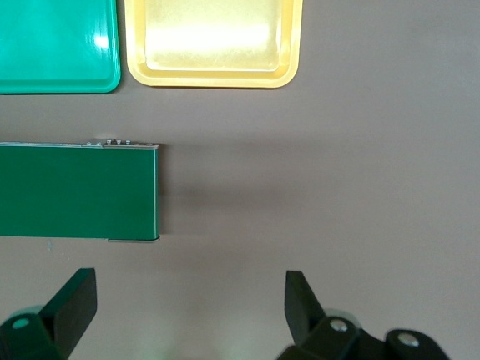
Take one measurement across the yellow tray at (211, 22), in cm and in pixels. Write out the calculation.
Actual span: about 26.7 cm
Edges: (126, 23), (300, 23)
Span in the image = 300 - 126 = 174 px
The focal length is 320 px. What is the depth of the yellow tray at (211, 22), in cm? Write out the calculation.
Depth = focal length * actual span / span in the image = 320 * 26.7 / 174 = 49.1 cm
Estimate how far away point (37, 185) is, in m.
0.50
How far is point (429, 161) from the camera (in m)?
0.56
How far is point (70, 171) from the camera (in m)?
0.49
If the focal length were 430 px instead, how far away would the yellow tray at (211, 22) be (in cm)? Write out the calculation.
Depth = focal length * actual span / span in the image = 430 * 26.7 / 174 = 66.0 cm
